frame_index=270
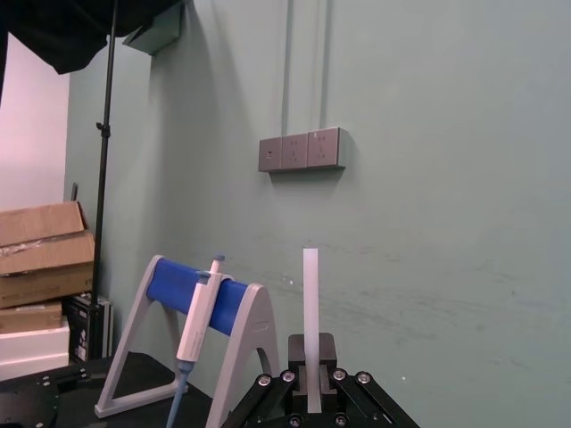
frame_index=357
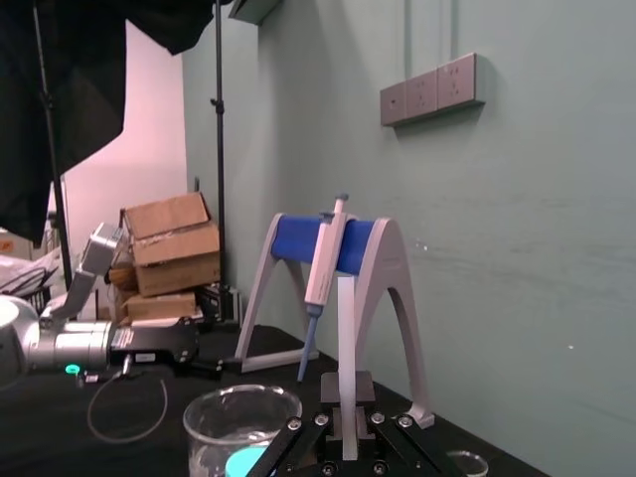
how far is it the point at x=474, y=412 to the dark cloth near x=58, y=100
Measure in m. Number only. 1.386
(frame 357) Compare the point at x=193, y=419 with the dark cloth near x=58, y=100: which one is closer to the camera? point at x=193, y=419
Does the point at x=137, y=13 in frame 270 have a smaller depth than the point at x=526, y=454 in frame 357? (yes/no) No
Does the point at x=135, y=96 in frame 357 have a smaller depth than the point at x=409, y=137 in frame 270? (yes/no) No
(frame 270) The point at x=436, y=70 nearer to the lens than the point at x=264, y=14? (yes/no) Yes
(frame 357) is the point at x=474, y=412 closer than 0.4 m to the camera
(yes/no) No
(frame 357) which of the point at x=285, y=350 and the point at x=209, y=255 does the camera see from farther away point at x=209, y=255
